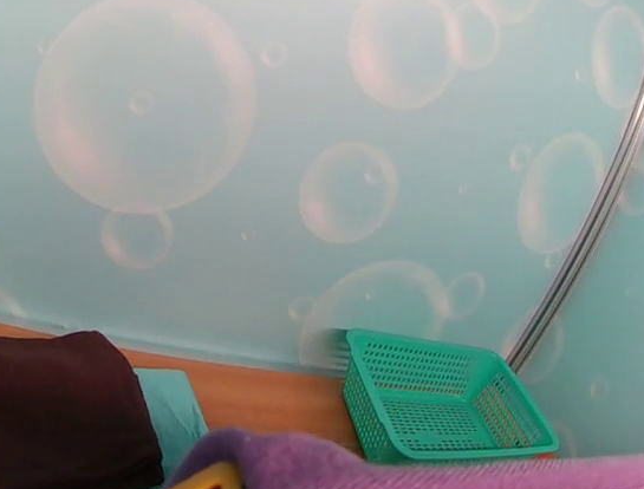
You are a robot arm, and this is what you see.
Question: Camera-to-spot at column 366, row 169 range? Give it in m. Leave out the unit.
Answer: 0.709

Question: Who is nearer to the camera, the spot at column 104, row 47 or the spot at column 401, row 331?
Answer: spot at column 104, row 47

Question: What is the distance between the camera and the spot at column 246, row 223? Give it in m. Leave out the unit.
Answer: 0.693

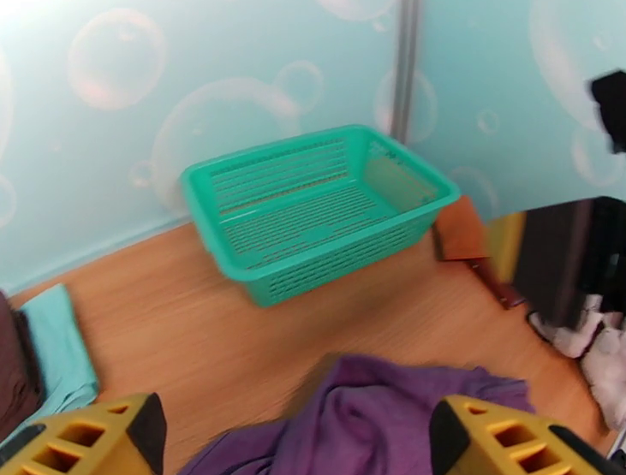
Question: Camera-to-spot at column 313, row 371 range? Give it in m. Leave out the unit.
Answer: 0.391

Question: Who is nearer to the camera, the spot at column 317, row 227 or the spot at column 83, row 26?
Answer: spot at column 83, row 26

Question: What is the distance between the camera and the spot at column 43, row 30? Give it in m. Leave out the unit.
Answer: 0.317

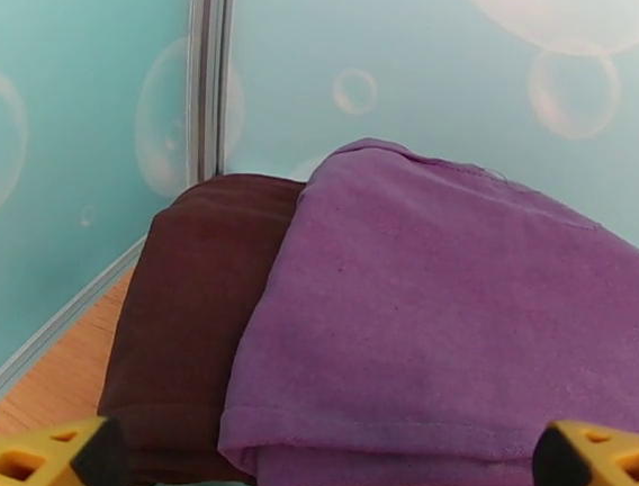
Question: Camera-to-spot at column 258, row 353 range? Give it in m. Leave out the unit.
Answer: 0.195

Question: Who is nearer to the camera, the spot at column 218, row 153 or the spot at column 405, row 167?
Answer: spot at column 405, row 167

Question: What is the distance between the camera and the spot at column 509, row 311? Give it in m. Leave out the unit.
Answer: 0.217

